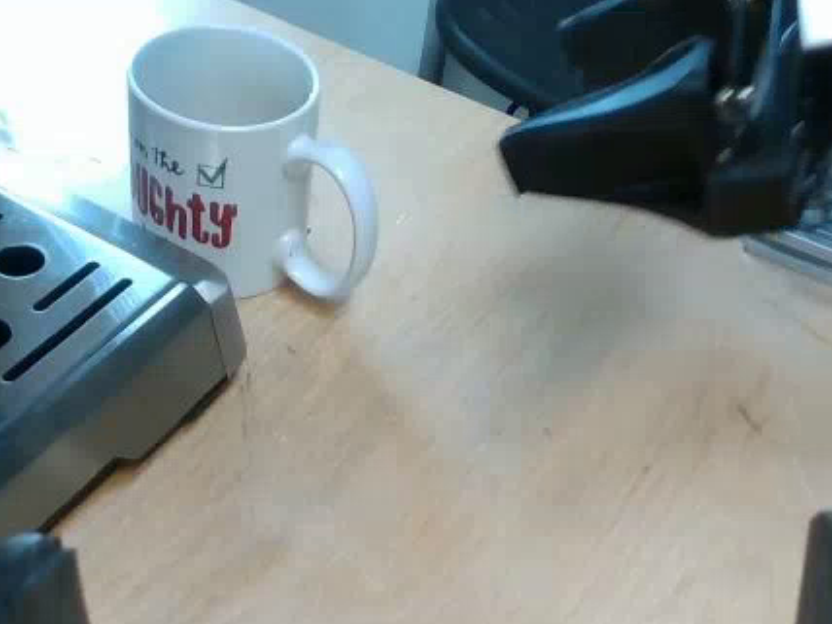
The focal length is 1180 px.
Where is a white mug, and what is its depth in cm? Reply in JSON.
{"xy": [226, 148], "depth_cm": 47.1}
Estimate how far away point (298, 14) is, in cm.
150.6
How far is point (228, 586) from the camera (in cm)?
42.4
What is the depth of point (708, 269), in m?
0.601
